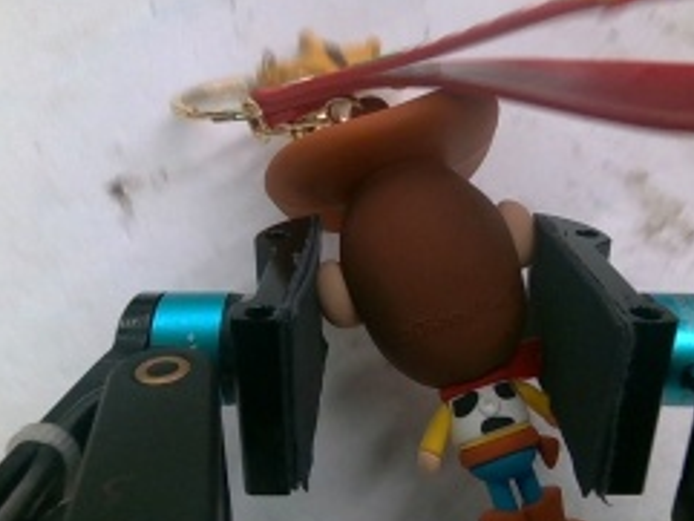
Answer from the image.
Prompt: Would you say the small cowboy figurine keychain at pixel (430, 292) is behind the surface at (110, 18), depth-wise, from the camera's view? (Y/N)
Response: N

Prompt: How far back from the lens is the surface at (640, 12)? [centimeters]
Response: roughly 17.0 centimeters

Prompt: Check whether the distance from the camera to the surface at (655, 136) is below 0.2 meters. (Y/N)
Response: Y

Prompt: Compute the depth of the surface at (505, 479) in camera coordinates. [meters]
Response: roughly 0.084 meters

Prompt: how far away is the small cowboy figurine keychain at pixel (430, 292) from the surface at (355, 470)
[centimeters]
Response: roughly 3.9 centimeters

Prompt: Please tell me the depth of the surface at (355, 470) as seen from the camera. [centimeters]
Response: roughly 10.6 centimeters

